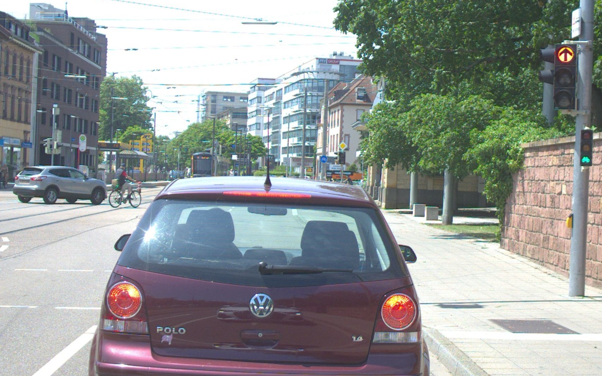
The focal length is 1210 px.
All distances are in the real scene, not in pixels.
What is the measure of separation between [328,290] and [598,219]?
12.6 m

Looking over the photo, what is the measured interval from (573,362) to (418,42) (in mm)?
20156

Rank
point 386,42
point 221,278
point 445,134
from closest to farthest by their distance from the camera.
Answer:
point 221,278
point 386,42
point 445,134

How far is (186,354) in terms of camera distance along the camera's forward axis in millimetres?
5411

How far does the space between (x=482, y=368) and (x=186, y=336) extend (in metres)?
4.31

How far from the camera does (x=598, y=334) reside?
37.8ft

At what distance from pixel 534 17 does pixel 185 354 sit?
74.8ft

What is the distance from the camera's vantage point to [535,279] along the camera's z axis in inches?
704

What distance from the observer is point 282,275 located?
19.1 feet

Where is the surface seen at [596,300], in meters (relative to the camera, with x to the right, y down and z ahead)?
(3.65, 1.38, 14.94)

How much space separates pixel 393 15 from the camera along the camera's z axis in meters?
26.7

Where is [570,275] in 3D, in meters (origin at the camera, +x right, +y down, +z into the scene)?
(4.14, 1.34, 18.59)

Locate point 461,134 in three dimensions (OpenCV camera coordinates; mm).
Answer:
(5180, -1712, 39074)

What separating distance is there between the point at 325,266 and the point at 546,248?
15.2 metres

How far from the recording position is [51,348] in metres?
9.95

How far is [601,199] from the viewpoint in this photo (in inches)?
664

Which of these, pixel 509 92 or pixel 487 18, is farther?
pixel 509 92

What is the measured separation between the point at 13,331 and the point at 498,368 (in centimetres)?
440

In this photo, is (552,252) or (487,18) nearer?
(552,252)

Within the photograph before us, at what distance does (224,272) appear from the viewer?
22.2ft

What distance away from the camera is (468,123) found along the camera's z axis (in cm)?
3921

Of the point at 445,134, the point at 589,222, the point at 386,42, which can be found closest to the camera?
the point at 589,222

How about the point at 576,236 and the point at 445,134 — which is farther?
the point at 445,134
